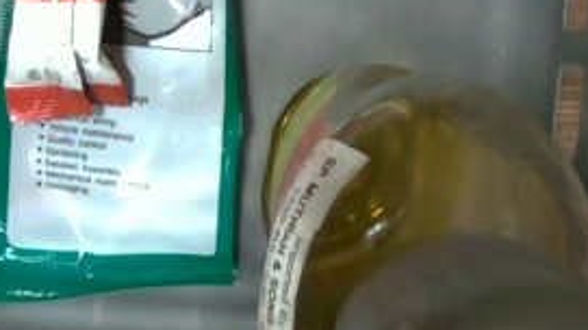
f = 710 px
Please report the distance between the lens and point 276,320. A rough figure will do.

9 centimeters

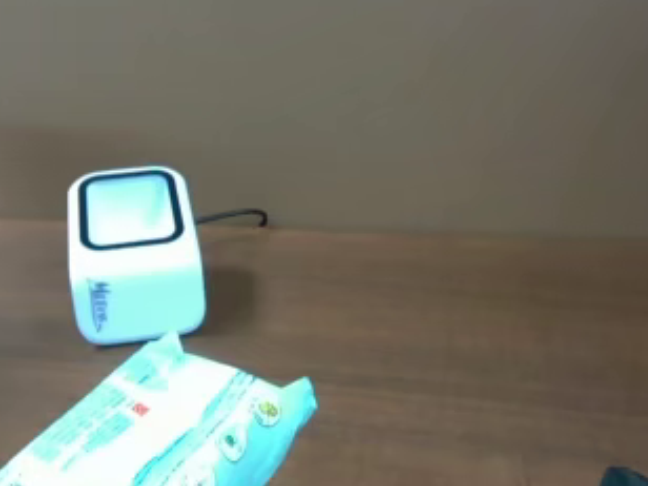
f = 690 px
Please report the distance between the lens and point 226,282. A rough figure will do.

53 centimeters

